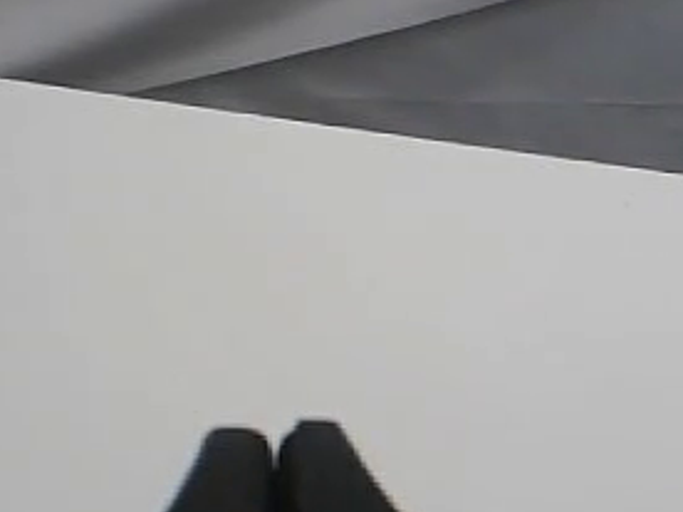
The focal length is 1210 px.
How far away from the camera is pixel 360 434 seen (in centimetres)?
45.4

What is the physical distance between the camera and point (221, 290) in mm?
534

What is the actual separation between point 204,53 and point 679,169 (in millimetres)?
495

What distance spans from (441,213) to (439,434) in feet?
0.602

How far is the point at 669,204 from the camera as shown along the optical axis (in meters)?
0.656

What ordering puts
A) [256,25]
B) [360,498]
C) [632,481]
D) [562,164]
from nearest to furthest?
[360,498] → [632,481] → [562,164] → [256,25]

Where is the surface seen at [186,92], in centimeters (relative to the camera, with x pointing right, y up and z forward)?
(-15.7, 16.6, 122.7)

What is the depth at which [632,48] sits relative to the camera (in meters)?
1.197

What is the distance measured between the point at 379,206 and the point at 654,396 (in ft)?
0.598

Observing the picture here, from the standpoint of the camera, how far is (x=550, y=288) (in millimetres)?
563

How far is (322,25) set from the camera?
46.83 inches

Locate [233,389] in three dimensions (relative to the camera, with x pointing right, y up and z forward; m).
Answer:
(-0.042, -0.052, 0.471)

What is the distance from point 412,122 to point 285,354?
0.775 m

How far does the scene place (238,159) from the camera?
654 millimetres

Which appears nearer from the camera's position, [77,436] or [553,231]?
[77,436]

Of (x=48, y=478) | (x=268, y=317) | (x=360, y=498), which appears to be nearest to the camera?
(x=360, y=498)

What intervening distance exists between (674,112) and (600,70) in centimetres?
8.8

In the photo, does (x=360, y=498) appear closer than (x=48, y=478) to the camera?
Yes

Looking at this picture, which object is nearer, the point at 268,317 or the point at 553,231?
the point at 268,317

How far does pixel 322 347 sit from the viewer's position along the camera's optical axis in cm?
50.3

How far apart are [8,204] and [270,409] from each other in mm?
200

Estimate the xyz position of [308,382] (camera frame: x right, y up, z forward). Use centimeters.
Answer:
(-1.3, -5.0, 47.9)

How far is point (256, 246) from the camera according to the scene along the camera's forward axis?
1.877 feet
